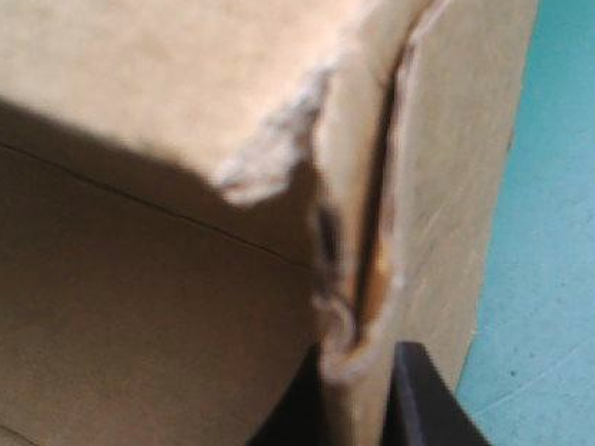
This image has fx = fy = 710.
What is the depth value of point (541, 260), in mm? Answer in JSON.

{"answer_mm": 269}

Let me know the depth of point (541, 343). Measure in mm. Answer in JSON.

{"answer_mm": 254}

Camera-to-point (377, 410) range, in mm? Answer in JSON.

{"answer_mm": 95}

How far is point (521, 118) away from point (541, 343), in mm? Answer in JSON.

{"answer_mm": 102}

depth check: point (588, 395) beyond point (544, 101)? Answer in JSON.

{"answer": false}

